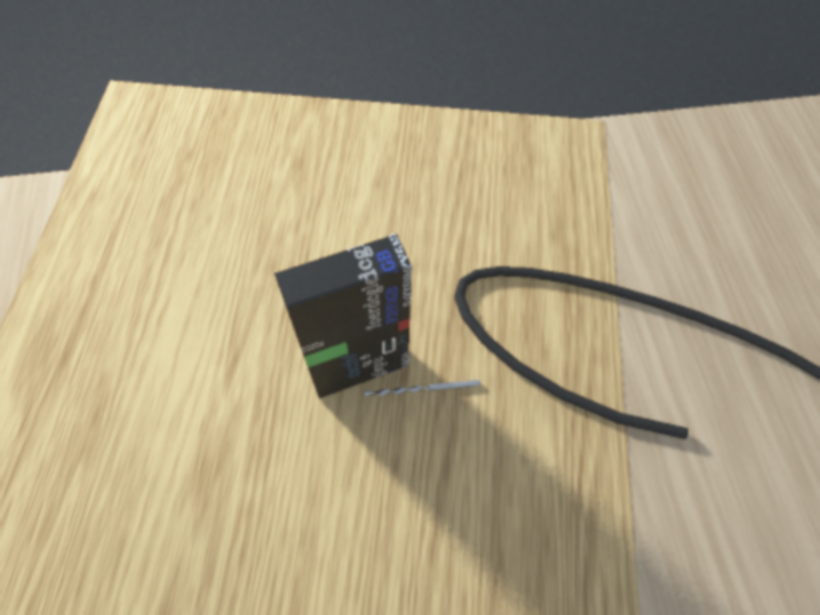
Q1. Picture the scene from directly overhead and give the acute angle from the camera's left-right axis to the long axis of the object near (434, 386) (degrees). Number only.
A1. 6

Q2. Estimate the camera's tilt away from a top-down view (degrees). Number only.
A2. 27

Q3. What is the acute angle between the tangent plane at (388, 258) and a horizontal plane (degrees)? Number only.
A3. 0

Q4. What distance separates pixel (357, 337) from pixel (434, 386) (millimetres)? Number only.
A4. 64

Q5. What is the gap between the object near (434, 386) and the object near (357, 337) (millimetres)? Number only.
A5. 5

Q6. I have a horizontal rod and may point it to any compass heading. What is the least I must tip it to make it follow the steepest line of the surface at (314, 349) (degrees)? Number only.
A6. 90

